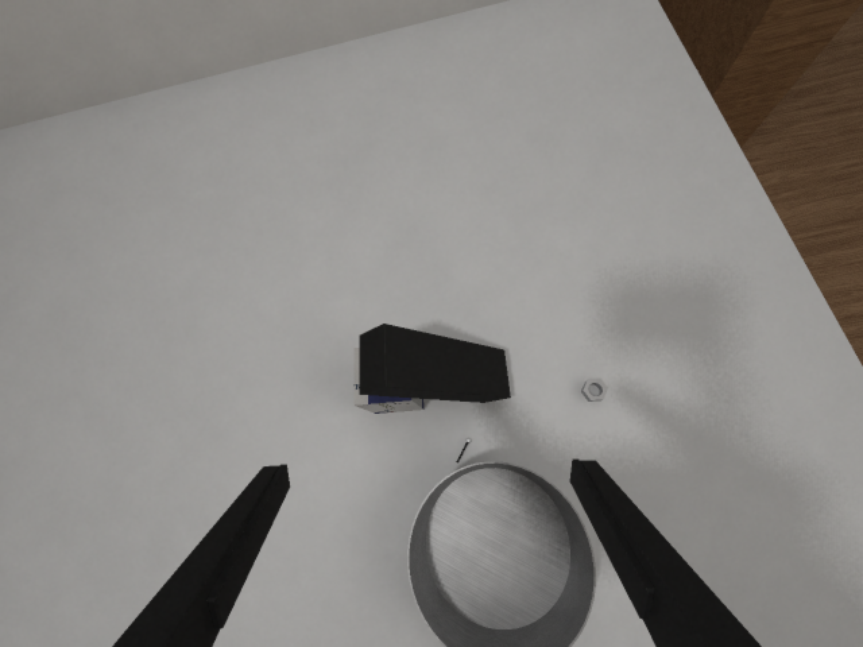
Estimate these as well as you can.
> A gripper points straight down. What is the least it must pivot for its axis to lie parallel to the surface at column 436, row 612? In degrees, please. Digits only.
5
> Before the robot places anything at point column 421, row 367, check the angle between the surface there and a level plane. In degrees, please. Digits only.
50
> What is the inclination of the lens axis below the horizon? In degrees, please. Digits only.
70
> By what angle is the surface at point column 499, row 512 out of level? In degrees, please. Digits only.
0
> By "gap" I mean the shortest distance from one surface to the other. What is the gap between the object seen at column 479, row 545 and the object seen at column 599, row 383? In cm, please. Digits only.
8.9
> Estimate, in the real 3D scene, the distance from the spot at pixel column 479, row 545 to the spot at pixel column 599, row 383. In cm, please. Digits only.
18.3
